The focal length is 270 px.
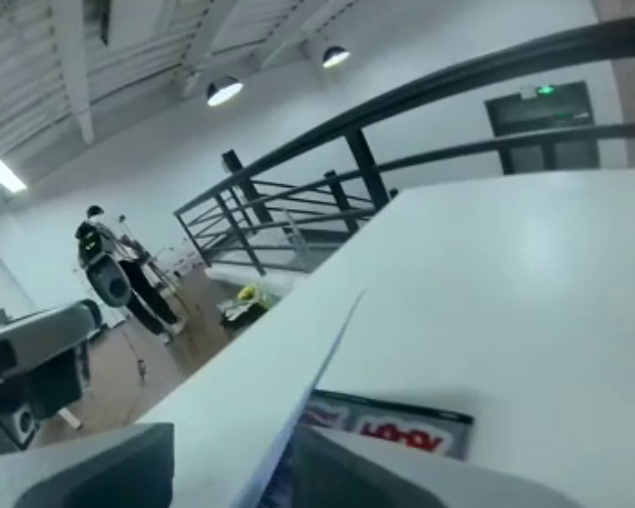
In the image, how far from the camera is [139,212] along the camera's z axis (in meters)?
3.624

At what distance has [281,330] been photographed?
1.246 ft

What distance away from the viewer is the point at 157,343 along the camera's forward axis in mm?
2312

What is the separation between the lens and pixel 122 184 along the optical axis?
135.72 inches

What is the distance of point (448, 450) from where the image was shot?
15.8 cm

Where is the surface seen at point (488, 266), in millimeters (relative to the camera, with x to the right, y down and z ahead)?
(206, 11, 327)

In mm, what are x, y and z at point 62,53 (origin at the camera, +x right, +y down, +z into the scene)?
(-2064, -1930, 1518)

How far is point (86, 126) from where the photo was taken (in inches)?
105.50

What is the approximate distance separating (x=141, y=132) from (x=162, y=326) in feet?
10.787

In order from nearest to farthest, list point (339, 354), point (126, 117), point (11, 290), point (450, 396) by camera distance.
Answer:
point (450, 396)
point (339, 354)
point (11, 290)
point (126, 117)

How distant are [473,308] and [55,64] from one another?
3534 mm

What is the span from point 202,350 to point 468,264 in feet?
6.651

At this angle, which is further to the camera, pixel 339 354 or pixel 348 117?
pixel 348 117

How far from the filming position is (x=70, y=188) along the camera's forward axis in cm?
293.0

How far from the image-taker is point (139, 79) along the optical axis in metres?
3.115

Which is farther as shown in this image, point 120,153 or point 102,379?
point 120,153

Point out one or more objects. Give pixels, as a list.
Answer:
- printed inner page [386, 432]

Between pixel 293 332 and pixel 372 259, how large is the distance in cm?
17.4
